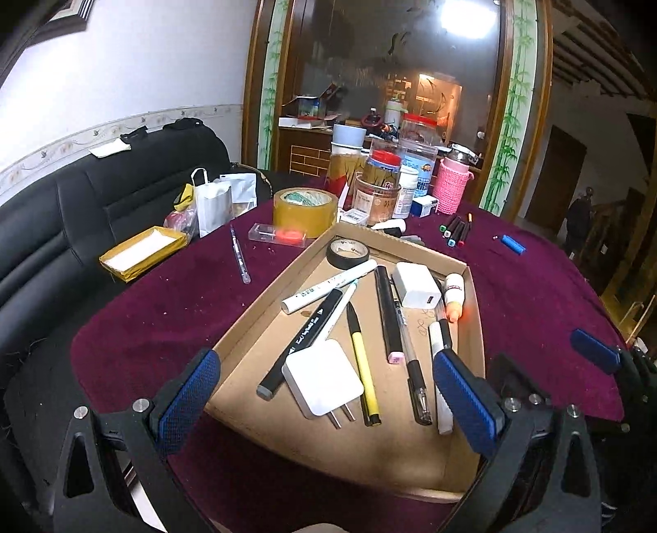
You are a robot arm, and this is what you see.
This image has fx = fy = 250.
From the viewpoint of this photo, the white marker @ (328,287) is 28.1 cm away.
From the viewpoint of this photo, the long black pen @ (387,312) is 26.0 cm away.
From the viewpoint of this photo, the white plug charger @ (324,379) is 17.0 cm away.
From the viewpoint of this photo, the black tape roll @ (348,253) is 35.2 cm away.
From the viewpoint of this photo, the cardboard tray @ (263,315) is 23.1 cm away.
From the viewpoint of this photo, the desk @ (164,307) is 23.8 cm away.
